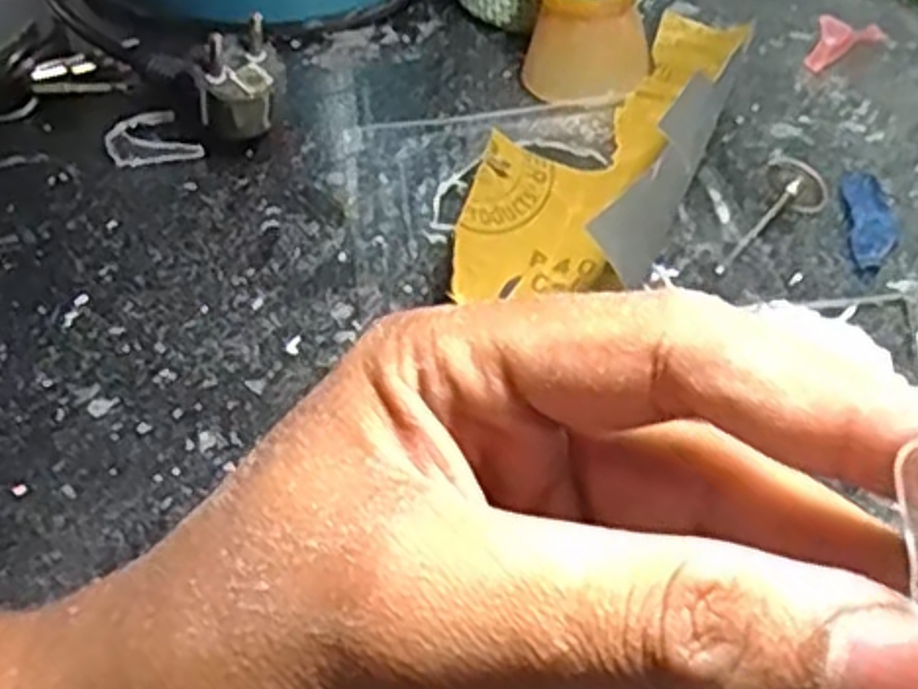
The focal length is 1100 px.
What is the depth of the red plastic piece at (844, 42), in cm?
44.1
